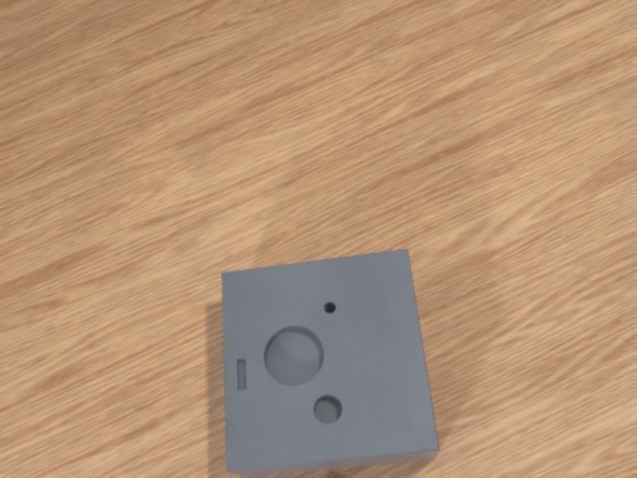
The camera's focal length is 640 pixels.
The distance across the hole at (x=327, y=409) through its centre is 1.6 centimeters.
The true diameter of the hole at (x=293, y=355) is 3.4 centimeters.
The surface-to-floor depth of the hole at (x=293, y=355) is 0.8 centimeters.
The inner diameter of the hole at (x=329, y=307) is 0.7 centimeters.
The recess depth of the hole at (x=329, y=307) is 1.3 centimeters.
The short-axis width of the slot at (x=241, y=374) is 0.5 centimeters.
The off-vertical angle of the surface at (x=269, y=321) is 90°.
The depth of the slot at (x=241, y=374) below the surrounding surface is 0.3 centimeters.
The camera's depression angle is 65°.
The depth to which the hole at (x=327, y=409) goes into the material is 0.9 centimeters.
